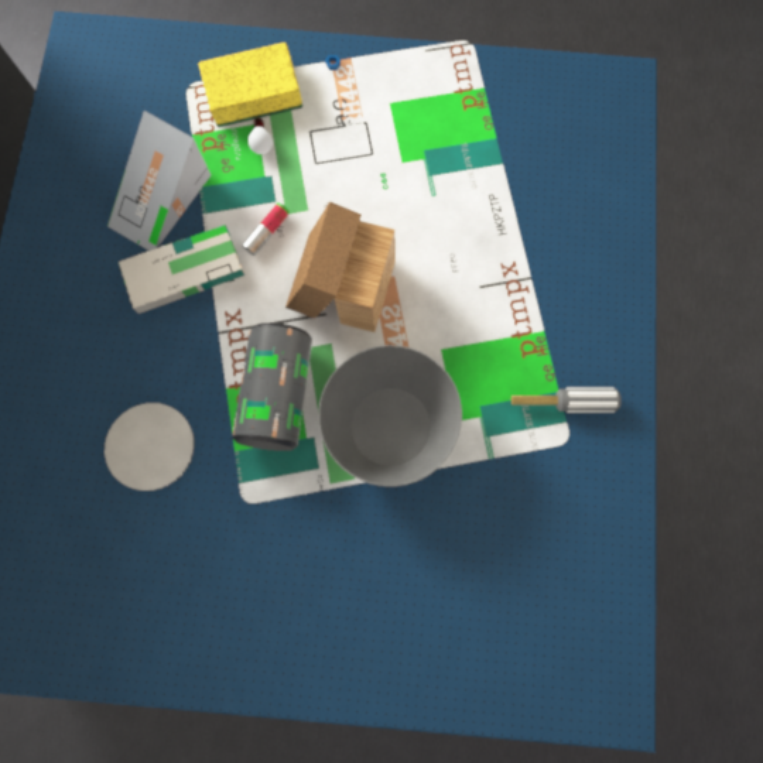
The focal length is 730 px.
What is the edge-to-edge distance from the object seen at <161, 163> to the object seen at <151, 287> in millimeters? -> Roughly 6mm
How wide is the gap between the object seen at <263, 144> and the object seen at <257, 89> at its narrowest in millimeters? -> Roughly 11mm
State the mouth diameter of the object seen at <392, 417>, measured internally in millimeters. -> Roughly 137mm
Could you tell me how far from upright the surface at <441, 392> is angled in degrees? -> Roughly 22°
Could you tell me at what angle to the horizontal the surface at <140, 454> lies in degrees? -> Roughly 0°
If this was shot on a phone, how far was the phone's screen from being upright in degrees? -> Roughly 76°
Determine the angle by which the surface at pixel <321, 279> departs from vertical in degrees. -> Roughly 70°
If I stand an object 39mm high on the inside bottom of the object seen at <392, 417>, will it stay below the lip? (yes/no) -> Yes
